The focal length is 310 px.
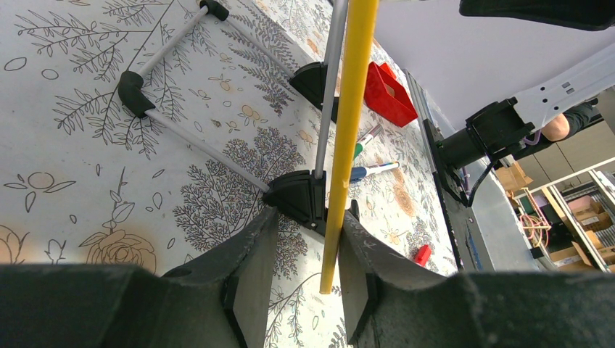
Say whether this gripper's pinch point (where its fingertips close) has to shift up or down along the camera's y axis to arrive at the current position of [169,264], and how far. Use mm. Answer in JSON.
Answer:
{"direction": "down", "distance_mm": 20}

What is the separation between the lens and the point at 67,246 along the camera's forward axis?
0.378 feet

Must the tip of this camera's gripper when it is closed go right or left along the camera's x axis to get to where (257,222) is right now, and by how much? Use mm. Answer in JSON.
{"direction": "left", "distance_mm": 18}

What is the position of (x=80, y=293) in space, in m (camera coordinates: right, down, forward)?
(-0.024, 0.012, 0.032)

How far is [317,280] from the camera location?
0.663 ft

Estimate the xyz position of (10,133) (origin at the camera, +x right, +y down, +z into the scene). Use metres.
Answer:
(-0.116, -0.017, 0.119)

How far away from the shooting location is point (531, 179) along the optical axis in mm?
3904

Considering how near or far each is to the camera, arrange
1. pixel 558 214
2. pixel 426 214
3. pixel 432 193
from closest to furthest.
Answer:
1. pixel 426 214
2. pixel 432 193
3. pixel 558 214

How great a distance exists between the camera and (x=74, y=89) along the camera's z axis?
0.146 meters

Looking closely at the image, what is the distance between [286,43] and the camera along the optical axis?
343 mm

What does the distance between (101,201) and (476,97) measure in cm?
93.4

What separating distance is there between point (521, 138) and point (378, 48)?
13.64 inches

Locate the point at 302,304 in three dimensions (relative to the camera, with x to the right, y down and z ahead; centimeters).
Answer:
(-0.4, 7.5, 18.4)

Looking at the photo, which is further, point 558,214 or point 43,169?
point 558,214

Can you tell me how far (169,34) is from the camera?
212 mm

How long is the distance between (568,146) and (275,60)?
184.68 inches

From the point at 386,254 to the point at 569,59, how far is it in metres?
0.959

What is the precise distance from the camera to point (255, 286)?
3.40 inches

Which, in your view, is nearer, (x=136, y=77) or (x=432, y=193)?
(x=136, y=77)

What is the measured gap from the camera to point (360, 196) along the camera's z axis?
29.9 cm

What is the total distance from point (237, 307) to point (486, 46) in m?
0.890

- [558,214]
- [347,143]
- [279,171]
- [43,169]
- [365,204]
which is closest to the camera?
[347,143]

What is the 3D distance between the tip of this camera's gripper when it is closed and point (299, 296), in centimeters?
6.3

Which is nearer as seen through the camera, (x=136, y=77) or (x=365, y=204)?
(x=136, y=77)

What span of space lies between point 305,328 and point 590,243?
4.337m

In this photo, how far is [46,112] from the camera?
0.434ft

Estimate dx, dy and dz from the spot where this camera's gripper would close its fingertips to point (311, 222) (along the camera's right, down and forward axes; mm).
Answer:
(4, 11, 60)
